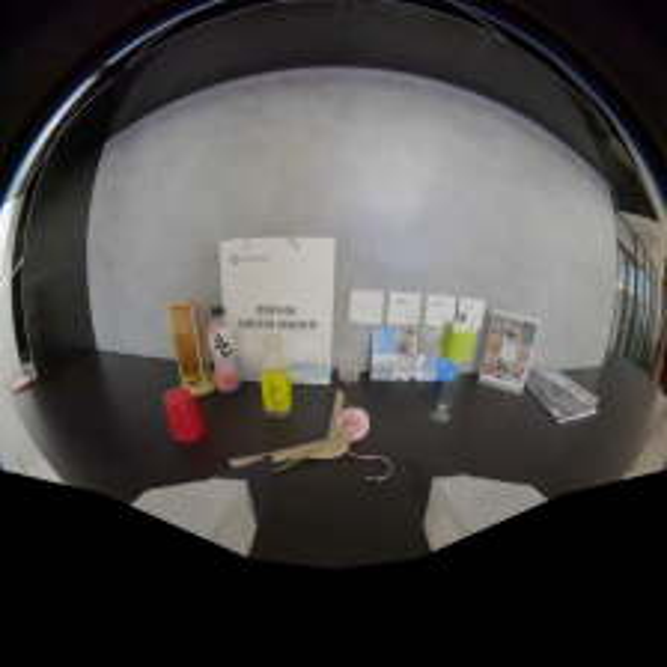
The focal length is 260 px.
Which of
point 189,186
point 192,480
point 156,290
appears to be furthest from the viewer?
point 156,290

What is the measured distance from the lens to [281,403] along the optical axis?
49.5 cm

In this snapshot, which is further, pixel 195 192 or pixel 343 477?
pixel 195 192

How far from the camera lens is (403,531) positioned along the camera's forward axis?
0.869ft

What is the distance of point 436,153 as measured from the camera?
0.517 m

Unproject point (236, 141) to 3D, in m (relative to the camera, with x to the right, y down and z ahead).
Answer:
(-0.263, -0.527, 0.519)

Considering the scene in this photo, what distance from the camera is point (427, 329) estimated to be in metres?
0.677

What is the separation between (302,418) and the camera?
51.4 cm

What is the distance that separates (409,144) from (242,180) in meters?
0.444

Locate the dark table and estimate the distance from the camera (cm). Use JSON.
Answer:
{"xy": [492, 439], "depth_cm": 43.1}

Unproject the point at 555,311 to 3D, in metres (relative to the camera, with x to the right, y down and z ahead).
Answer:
(0.757, -0.083, 0.637)

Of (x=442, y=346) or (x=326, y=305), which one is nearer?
(x=442, y=346)

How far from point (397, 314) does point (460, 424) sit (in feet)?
1.054

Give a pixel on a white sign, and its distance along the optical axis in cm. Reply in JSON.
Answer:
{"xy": [278, 305], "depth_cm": 57.2}

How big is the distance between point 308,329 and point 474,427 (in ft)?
1.433

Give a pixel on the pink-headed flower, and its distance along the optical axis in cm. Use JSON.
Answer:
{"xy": [332, 439], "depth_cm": 43.6}

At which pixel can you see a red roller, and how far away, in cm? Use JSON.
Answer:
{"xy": [183, 415], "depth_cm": 39.2}

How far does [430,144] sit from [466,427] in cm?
70.0

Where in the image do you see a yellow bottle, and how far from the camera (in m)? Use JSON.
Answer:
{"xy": [275, 391], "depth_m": 0.484}

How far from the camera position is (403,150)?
0.522 m

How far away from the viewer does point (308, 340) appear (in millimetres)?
610

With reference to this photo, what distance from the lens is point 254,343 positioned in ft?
2.002
